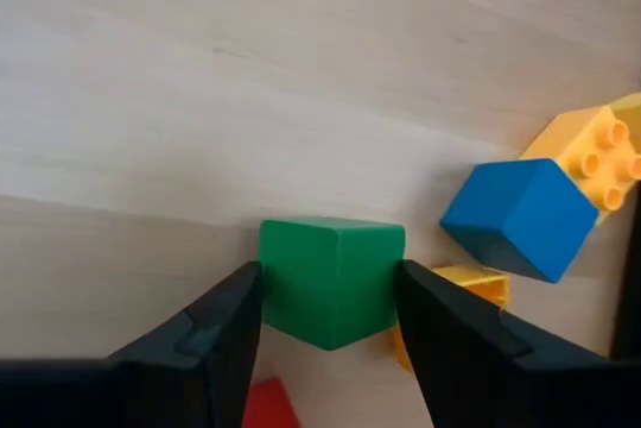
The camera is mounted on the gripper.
Suppose the image is cut down the middle and the two halves trade places. Would the blue block @ (518, 216) then sit in the left-hand half?
yes
To swap the places of the blue block @ (518, 216) and the red block @ (268, 408), which way in the image must the red block @ (268, 408) move, right or left?
right
If the picture were flipped upside down, would the red block @ (268, 408) be below the blue block @ (518, 216)?
no
